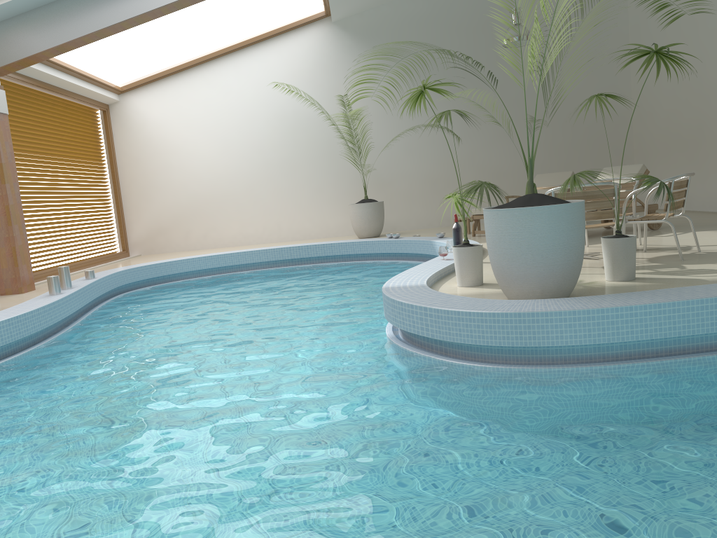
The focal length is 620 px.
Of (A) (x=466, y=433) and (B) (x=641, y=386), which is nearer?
(A) (x=466, y=433)

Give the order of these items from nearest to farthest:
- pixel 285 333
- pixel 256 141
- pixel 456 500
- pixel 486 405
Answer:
1. pixel 456 500
2. pixel 486 405
3. pixel 285 333
4. pixel 256 141

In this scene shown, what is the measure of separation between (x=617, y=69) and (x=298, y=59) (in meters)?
6.21

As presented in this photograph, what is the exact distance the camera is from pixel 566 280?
3985mm

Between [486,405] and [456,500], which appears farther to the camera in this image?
[486,405]

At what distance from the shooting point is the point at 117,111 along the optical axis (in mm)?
12206

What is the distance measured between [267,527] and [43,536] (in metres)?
0.81

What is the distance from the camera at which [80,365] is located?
15.4 feet

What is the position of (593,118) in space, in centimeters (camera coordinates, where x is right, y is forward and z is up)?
(462, 1221, 297)

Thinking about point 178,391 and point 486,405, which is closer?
point 486,405

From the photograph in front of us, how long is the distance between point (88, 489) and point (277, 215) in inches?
399

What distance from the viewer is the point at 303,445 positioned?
277 centimetres

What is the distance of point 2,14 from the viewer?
23.2 ft

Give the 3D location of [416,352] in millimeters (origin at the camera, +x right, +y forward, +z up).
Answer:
(388, 4125, -556)

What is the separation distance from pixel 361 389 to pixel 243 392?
27.8 inches

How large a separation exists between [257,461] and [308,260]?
767 cm

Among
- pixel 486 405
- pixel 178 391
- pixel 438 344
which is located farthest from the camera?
pixel 438 344

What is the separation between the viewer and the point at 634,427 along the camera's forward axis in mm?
2621

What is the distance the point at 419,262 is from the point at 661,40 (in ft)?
20.0

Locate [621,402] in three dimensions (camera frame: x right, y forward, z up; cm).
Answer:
(124, 292, -63)

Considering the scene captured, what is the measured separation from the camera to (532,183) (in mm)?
4143

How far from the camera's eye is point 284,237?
12498 millimetres

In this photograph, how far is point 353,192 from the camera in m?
12.4
